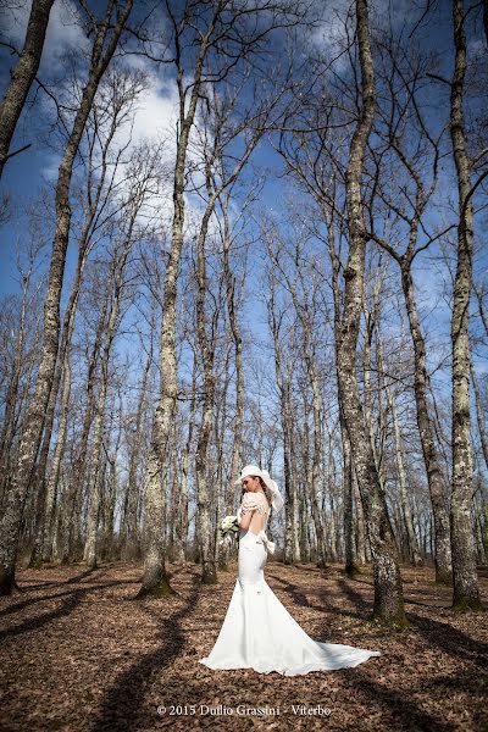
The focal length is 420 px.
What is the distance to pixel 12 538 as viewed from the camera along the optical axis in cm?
744

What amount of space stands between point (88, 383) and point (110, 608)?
11.9 meters

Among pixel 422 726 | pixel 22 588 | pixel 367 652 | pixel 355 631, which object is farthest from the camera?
pixel 22 588

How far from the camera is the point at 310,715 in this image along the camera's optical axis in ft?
11.1

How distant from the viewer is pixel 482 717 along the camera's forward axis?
3.19 meters

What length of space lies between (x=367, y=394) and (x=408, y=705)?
12.9 meters

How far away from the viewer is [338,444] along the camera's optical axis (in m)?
33.2

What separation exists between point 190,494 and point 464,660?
1513 inches

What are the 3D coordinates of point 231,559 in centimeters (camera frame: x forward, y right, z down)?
(2211, -68, 1028)

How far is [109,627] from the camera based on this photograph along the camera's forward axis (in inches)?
237

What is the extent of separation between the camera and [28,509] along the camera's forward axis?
30.7m

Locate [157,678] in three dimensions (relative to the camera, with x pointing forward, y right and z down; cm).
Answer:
(412, -85, 310)

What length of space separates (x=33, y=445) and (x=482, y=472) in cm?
4467

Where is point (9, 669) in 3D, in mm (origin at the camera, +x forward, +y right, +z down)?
(4086, -2307, 2978)

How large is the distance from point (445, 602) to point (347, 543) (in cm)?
506

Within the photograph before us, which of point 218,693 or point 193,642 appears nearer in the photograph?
point 218,693

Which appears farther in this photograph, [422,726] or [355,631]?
[355,631]

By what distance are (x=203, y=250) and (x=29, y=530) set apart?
2641cm

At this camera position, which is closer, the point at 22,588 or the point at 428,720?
the point at 428,720

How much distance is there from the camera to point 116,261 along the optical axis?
17.5 metres

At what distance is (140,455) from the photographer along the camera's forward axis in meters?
35.1

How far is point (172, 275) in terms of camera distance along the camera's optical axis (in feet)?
31.7

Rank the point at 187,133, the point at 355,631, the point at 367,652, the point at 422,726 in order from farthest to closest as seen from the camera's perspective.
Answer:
the point at 187,133, the point at 355,631, the point at 367,652, the point at 422,726
